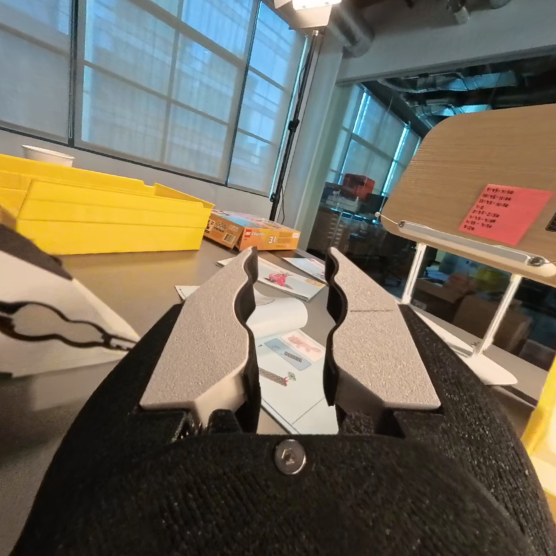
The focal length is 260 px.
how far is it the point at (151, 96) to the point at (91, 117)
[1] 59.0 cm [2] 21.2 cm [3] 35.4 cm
1
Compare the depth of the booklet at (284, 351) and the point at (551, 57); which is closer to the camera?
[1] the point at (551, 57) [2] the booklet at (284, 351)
2
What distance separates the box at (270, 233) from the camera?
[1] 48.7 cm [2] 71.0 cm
2
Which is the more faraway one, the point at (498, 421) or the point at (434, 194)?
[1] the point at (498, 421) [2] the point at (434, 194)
2
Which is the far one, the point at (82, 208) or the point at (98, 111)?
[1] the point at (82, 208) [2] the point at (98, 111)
2
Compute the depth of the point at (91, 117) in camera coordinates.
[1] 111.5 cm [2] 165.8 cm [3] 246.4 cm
3
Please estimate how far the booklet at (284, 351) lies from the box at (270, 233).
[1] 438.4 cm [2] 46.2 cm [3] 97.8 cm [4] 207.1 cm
2
